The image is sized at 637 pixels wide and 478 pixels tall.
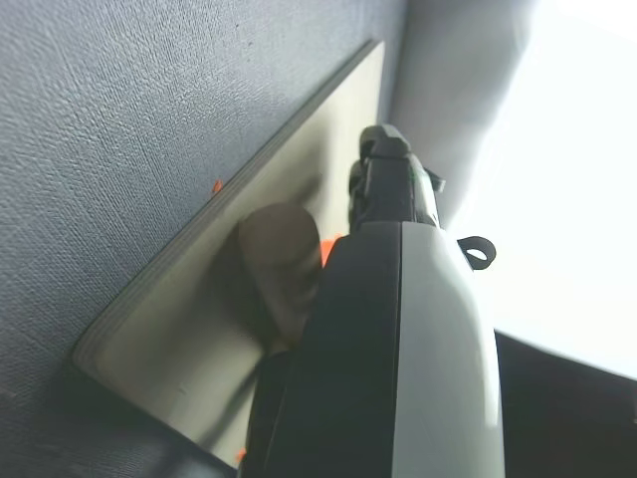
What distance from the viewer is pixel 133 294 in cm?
8.4

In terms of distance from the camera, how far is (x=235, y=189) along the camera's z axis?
11.1cm

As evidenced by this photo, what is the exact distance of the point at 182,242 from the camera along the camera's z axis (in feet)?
0.316

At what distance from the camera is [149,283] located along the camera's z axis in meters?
0.087

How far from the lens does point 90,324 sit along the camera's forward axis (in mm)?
77
